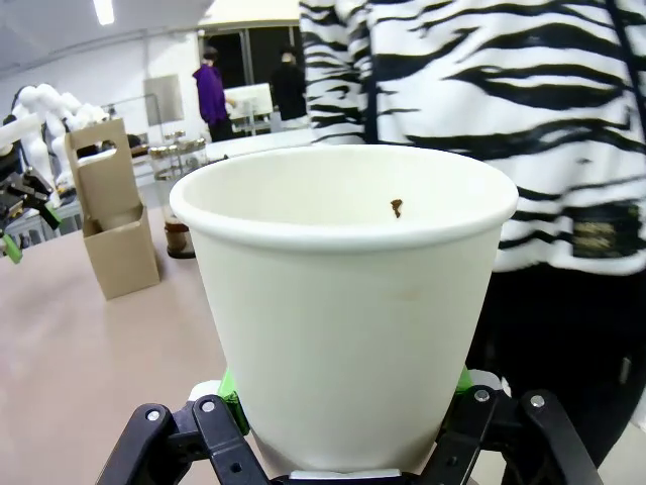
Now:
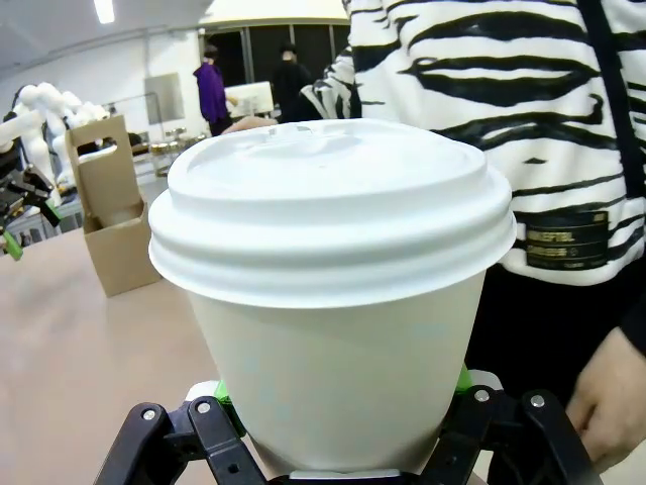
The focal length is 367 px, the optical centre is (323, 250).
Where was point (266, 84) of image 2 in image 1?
[266, 86]
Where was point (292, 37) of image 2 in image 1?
[291, 39]
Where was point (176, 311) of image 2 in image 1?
[175, 315]
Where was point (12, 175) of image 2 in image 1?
[12, 178]
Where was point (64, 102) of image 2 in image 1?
[63, 103]
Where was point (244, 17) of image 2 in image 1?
[244, 19]
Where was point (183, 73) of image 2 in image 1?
[182, 74]
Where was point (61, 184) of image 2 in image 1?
[60, 185]
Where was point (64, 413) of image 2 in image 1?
[64, 416]
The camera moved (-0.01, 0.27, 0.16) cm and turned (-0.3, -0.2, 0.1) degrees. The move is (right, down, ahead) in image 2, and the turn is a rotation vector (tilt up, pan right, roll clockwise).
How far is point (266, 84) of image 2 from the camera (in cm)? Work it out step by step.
In image 1: (266, 86)
Lens distortion: too large to triangulate
Depth by eye ≈ 473.8 cm
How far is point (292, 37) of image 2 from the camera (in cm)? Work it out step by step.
In image 1: (291, 39)
Lens distortion: too large to triangulate
Depth by eye ≈ 589.2 cm
